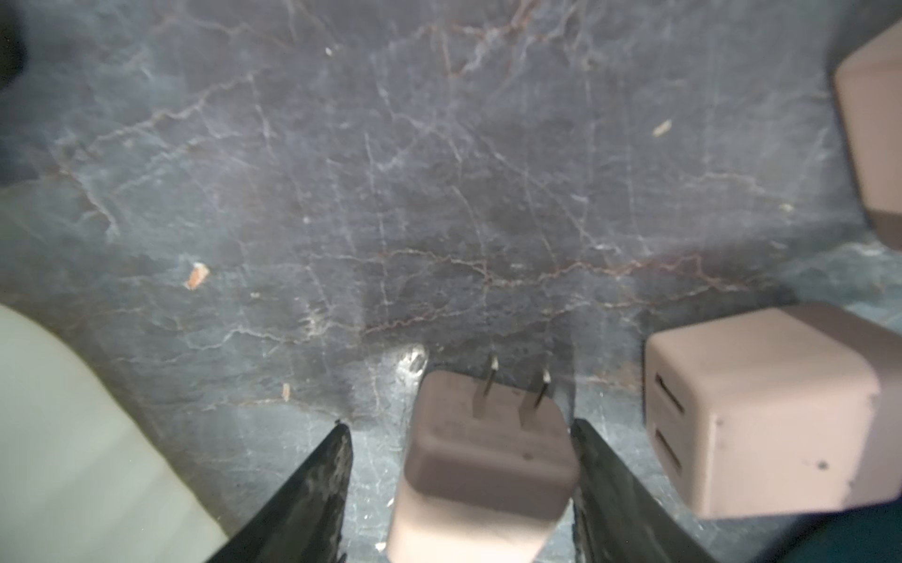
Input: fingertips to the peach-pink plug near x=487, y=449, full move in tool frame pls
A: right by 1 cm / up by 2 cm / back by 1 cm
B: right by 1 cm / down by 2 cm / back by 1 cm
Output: A
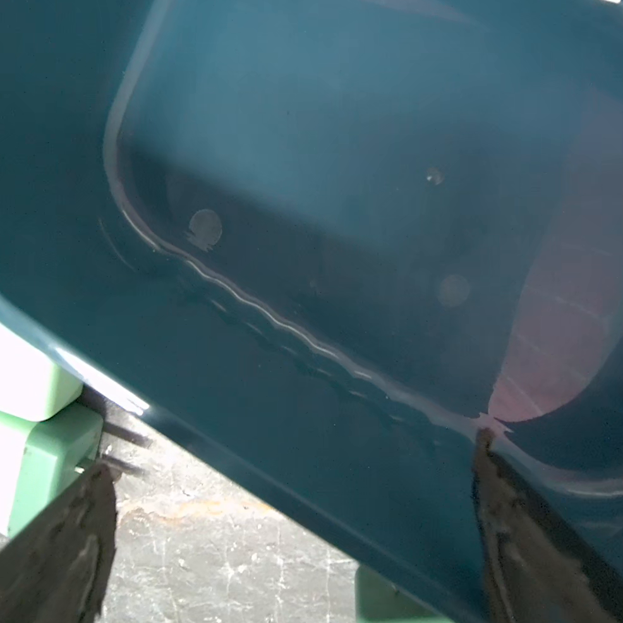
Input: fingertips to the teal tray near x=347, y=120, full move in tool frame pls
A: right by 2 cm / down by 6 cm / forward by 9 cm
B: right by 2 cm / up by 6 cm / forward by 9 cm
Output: B
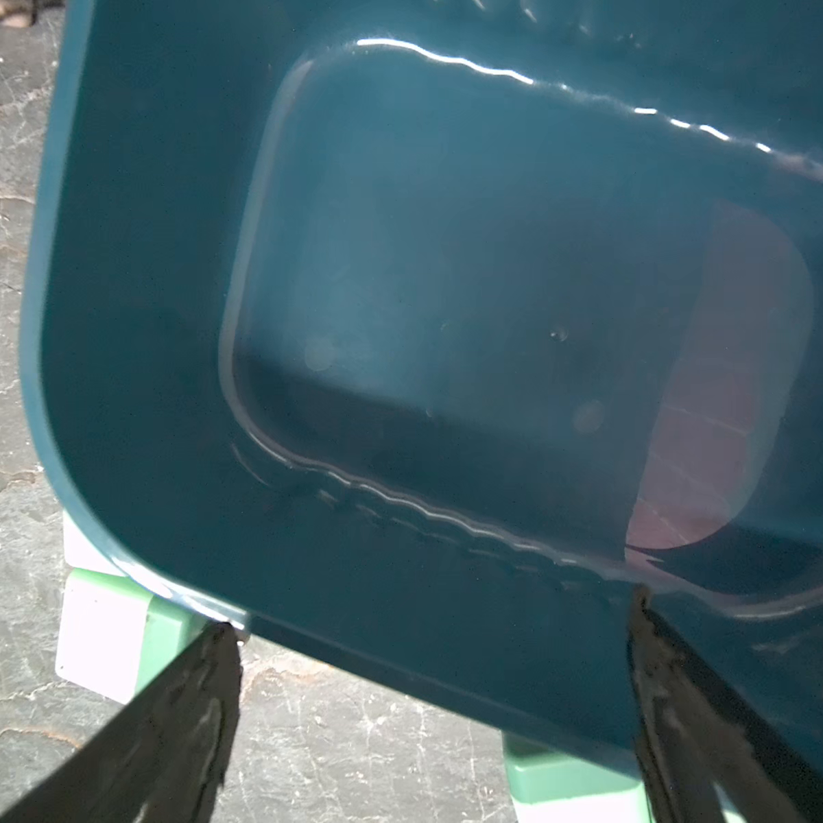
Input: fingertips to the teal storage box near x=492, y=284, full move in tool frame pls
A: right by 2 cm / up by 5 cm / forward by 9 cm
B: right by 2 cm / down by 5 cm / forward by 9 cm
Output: A
